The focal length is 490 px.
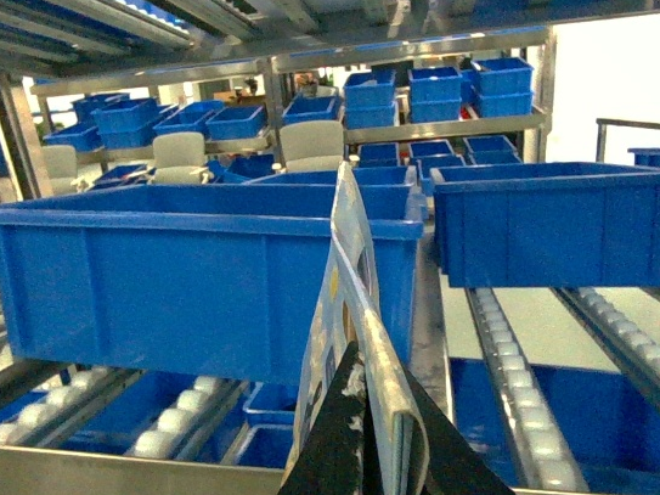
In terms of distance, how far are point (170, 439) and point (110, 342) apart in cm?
14.4

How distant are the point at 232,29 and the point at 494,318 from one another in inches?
29.97

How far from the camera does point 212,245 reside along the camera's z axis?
464 mm

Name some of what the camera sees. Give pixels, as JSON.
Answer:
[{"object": "glossy gift bag", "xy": [345, 251]}]

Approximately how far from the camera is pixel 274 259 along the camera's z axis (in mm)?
455

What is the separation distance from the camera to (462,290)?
0.829 metres

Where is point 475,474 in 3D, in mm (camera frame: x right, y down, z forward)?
(19, 30, 65)

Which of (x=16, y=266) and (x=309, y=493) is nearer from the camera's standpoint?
(x=309, y=493)

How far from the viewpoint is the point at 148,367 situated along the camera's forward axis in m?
0.519

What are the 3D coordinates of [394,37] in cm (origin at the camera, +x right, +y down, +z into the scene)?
(13.4, -44.0, 102.5)

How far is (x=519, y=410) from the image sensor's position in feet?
1.458

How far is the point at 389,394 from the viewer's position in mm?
72

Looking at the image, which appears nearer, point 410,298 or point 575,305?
point 410,298

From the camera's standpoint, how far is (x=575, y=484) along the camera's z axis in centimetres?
35.5

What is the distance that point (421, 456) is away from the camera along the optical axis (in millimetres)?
67

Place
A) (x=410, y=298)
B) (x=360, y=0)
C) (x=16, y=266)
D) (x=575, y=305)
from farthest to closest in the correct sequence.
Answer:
1. (x=360, y=0)
2. (x=575, y=305)
3. (x=16, y=266)
4. (x=410, y=298)

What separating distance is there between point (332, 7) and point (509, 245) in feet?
1.933

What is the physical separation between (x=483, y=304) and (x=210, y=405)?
1.361 ft
